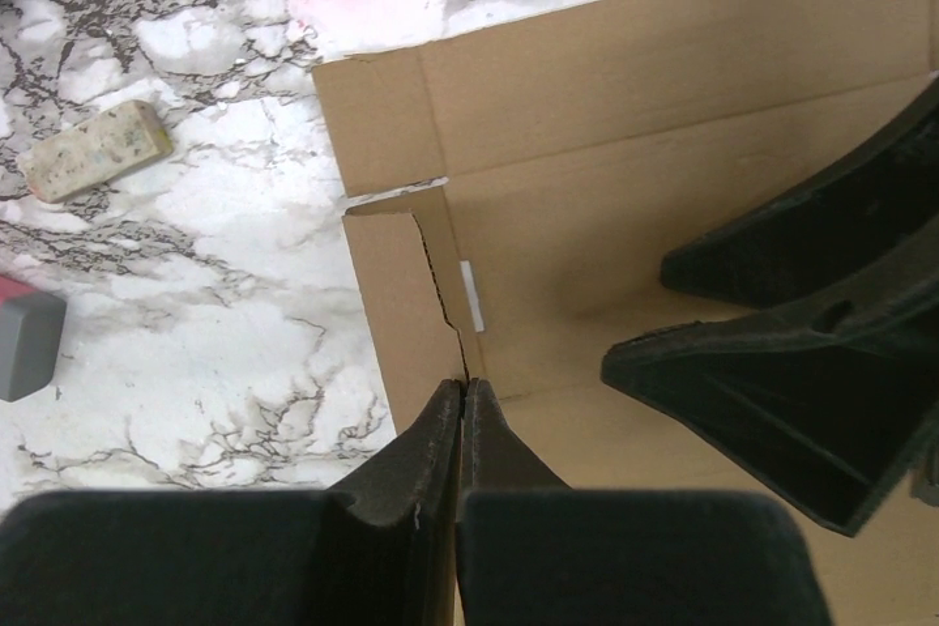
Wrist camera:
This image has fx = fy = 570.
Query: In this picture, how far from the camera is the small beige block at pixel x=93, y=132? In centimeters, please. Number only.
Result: 20.5
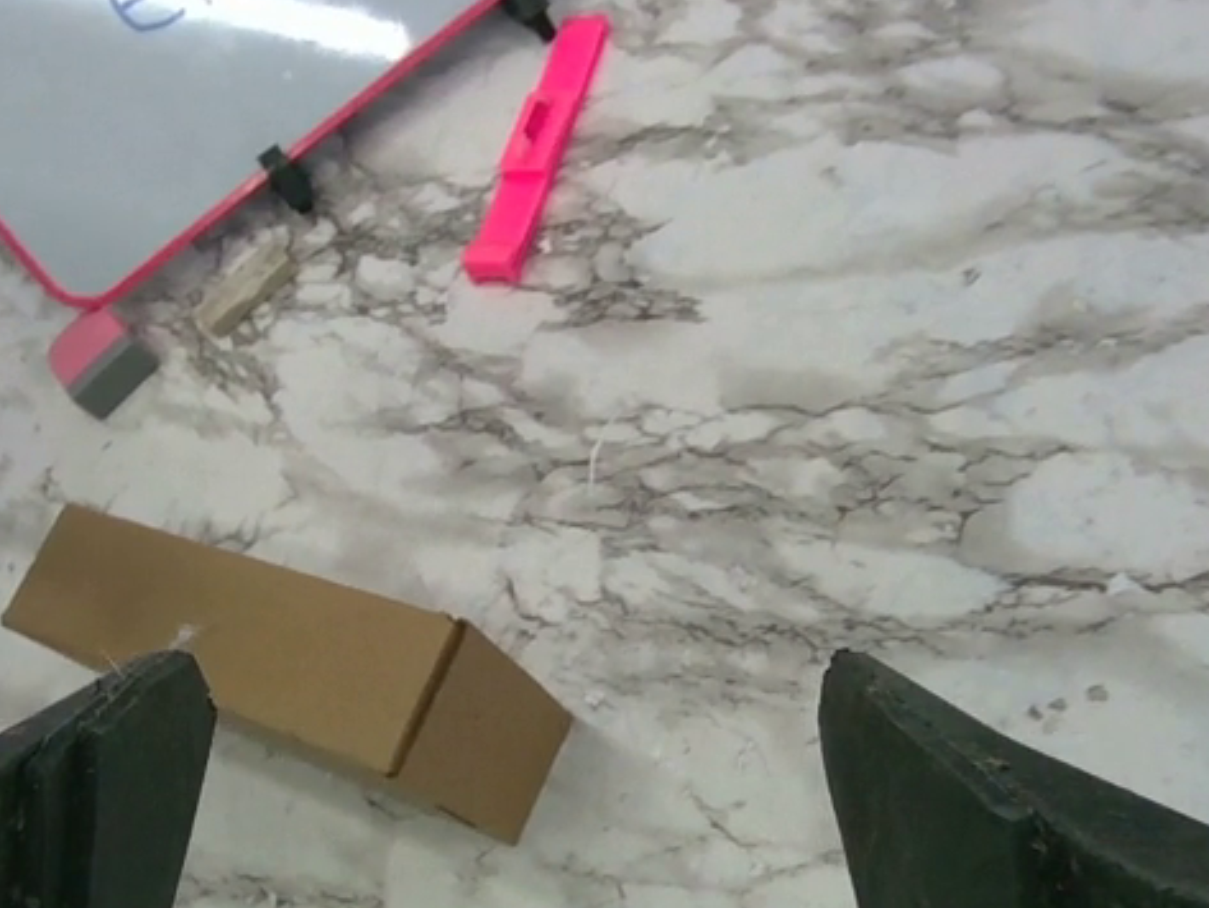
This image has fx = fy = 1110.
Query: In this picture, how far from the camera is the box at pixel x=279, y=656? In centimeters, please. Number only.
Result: 34.2
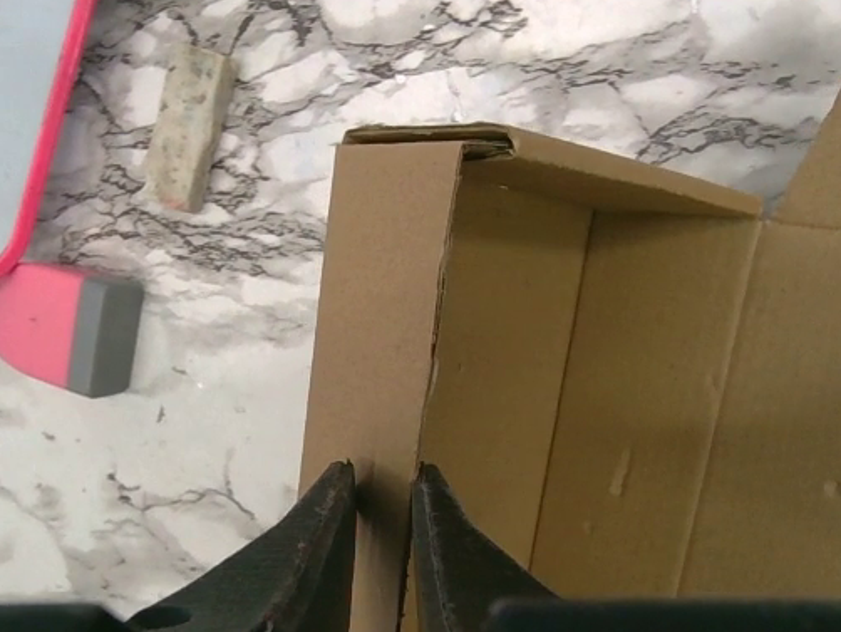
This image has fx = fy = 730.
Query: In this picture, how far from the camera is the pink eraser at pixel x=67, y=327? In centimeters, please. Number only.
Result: 25.7
